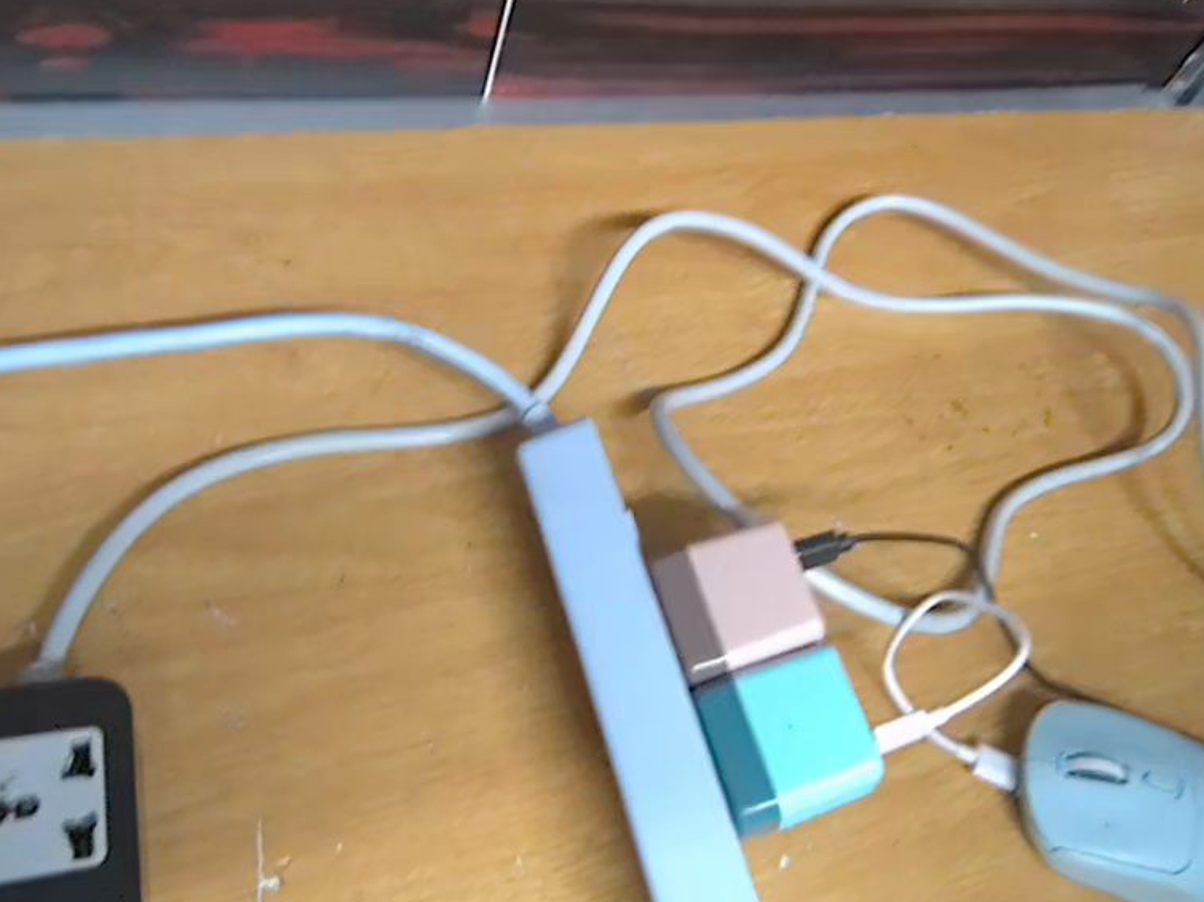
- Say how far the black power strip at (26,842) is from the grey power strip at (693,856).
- 6.5 inches
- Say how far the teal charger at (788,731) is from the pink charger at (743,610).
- 1.4 inches
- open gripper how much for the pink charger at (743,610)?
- 1.7 inches
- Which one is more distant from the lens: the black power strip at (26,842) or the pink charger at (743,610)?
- The pink charger
